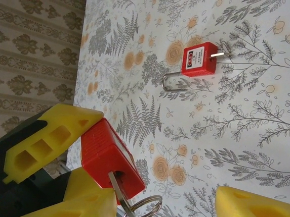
Query: Does the TCP fall short of the spare padlock at [200, 59] after 0.46 m along its heading? (Y/N)
Result: N
Query: so is the spare padlock at [200, 59] left of the tool tip or what
(Y/N)
Result: N
Query: in the cam frame, jaws up or down toward the spare padlock at [200, 59]
Reply in plain English.
Result: Head up to aim at the spare padlock at [200, 59].
